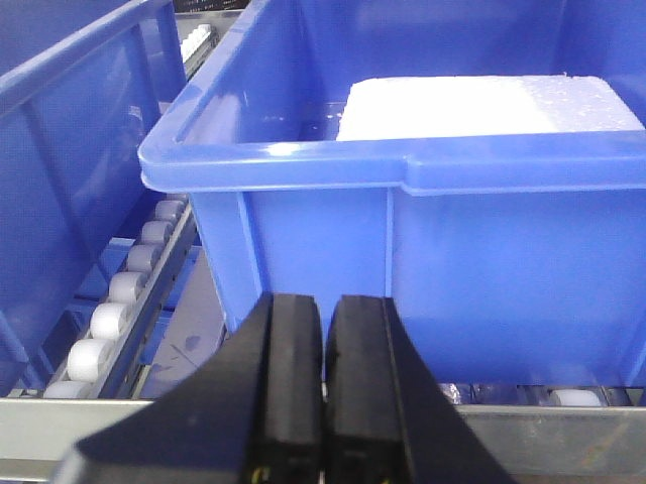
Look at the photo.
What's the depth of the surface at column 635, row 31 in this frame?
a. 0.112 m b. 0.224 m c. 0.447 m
c
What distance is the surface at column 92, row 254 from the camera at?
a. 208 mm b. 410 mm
b
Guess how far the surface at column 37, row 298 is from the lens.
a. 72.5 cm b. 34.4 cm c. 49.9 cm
b
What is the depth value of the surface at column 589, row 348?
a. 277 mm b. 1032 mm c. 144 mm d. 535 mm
a
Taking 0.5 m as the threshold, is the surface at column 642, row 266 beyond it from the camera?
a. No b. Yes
a
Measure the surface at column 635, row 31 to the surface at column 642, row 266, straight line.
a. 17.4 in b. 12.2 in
b
